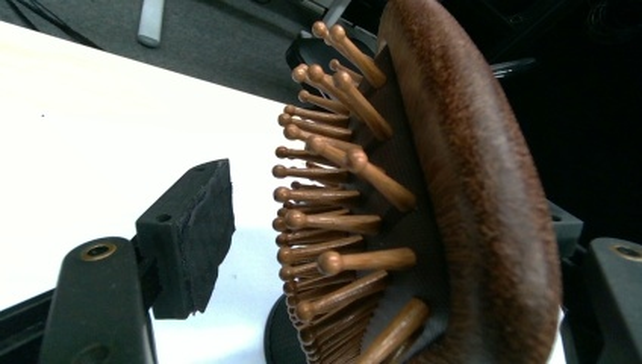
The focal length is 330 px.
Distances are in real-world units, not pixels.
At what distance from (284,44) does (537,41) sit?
43.51 inches

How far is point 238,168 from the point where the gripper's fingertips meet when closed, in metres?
0.182

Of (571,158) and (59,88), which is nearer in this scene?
(59,88)

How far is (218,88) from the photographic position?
1.122 feet

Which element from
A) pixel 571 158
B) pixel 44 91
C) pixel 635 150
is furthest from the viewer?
pixel 571 158

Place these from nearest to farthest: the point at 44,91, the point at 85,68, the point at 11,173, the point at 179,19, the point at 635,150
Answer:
the point at 11,173 → the point at 44,91 → the point at 85,68 → the point at 635,150 → the point at 179,19

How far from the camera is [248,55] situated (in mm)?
1469

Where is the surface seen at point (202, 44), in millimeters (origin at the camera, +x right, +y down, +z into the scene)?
(-483, -558, 1328)

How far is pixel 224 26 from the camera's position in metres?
1.476

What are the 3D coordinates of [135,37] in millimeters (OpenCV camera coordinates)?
(-657, -513, 1154)

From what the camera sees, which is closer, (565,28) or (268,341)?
(268,341)

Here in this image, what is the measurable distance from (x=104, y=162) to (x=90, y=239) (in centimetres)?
5.3

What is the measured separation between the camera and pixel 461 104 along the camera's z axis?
45 mm

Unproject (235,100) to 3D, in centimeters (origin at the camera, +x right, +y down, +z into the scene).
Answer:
(-9.0, -8.5, 34.5)

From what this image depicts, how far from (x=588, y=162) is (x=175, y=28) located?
5.000 feet

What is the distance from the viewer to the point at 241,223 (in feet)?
0.819

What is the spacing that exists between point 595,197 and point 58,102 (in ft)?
4.132

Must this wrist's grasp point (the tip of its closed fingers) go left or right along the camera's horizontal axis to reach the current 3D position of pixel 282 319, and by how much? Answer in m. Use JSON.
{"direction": "left", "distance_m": 0.035}

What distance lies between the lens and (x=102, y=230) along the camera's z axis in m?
0.193

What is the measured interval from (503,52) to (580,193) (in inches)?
20.79

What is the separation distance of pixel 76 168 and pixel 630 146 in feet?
4.150

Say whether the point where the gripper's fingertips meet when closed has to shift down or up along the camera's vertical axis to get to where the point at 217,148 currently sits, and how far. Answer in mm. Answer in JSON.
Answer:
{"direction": "up", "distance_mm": 31}

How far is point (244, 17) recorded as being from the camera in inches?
63.09

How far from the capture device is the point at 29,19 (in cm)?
98.0

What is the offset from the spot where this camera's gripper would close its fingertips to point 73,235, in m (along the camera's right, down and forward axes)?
(-0.149, 0.028, 0.072)

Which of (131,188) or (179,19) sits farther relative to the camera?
(179,19)

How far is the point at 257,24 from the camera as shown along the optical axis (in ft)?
5.364
